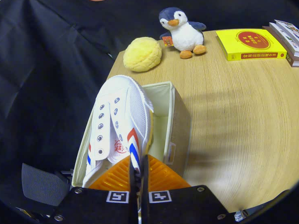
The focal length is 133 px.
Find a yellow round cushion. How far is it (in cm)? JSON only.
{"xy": [143, 54], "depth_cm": 44.8}
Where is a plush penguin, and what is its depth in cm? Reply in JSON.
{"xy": [183, 34], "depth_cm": 39.1}
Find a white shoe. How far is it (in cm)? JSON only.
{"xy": [118, 125], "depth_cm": 14.7}
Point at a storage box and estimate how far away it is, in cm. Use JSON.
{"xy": [176, 121], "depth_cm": 20.8}
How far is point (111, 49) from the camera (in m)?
0.937
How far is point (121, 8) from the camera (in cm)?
57.8
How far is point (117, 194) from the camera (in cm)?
6.2
